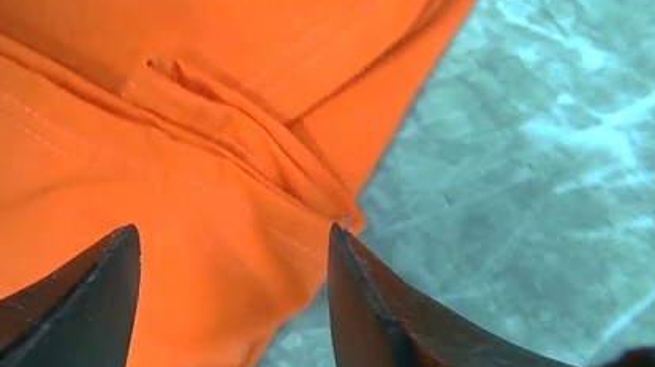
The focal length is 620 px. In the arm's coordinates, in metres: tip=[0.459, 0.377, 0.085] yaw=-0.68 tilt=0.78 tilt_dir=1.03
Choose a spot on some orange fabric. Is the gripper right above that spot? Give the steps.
Orange fabric: at (56, 18)
Going straight down, the gripper lands at: (256, 211)
Offset right in the image ≈ -0.065 m
Offset up in the image ≈ 0.059 m
Image right, in the arm's axes = (cos(yaw), sin(yaw)) = (cos(-0.68), sin(-0.68)) = (0.778, -0.629)
Image up, in the arm's axes = (-sin(yaw), cos(yaw)) = (0.629, 0.778)
Move = offset right × image right + offset up × image up = -0.065 × (0.778, -0.629) + 0.059 × (0.629, 0.778) = (-0.013, 0.087) m
Goal = tip + move = (0.459, 0.377) + (-0.013, 0.087) = (0.446, 0.464) m
Distance to move = √((-0.013)² + 0.087²) = 0.088 m
Lined up (within 0.02 m)? 0.088 ≥ 0.02, so no
